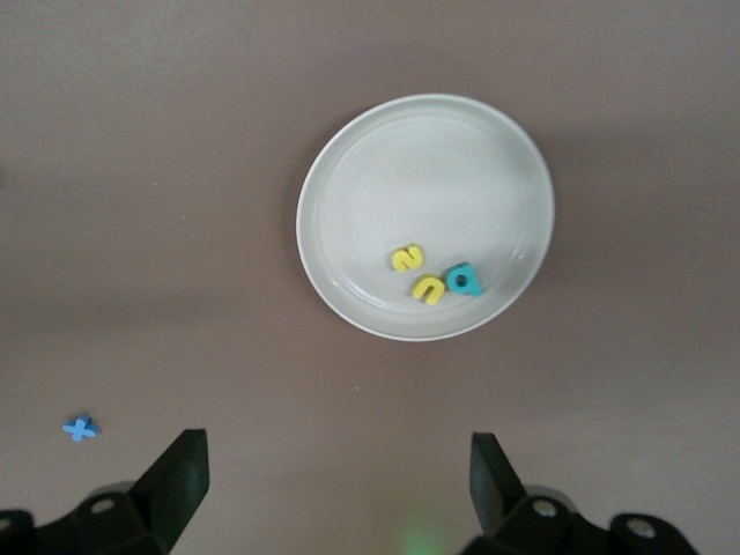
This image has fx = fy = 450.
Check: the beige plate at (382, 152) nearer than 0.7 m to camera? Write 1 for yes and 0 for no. 1
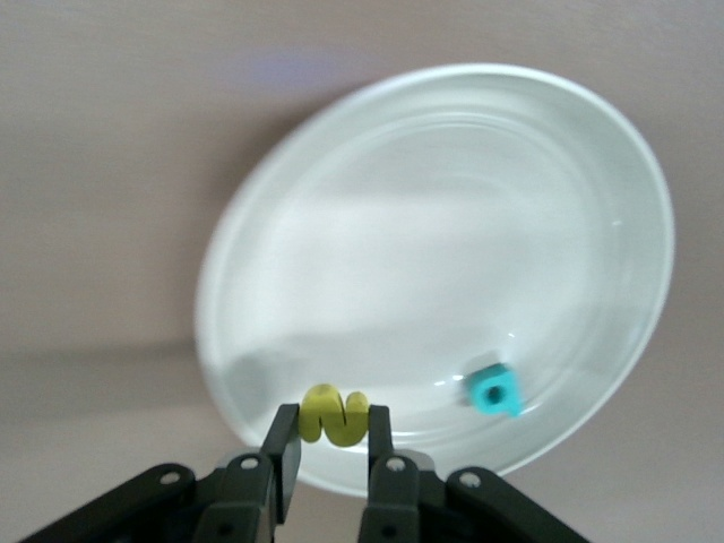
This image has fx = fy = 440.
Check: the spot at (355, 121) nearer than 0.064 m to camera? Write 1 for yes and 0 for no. 0
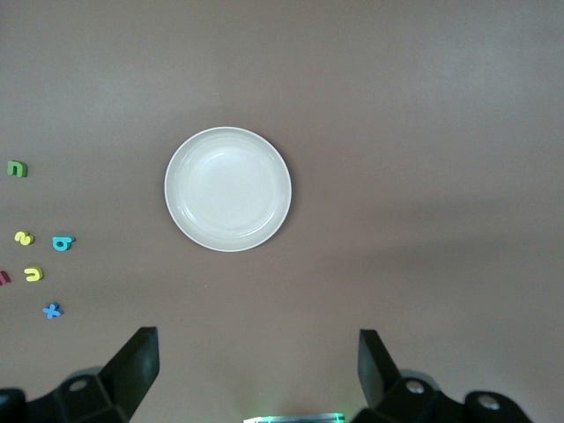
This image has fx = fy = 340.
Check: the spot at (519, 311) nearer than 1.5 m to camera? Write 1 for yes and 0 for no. 1
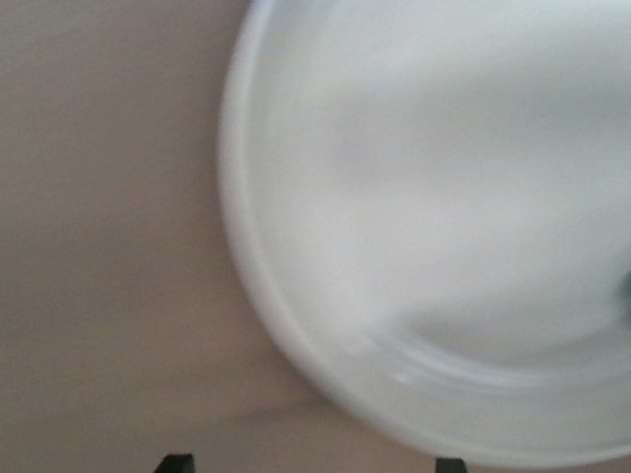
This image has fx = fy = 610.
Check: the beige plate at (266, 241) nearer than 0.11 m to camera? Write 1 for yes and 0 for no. 0
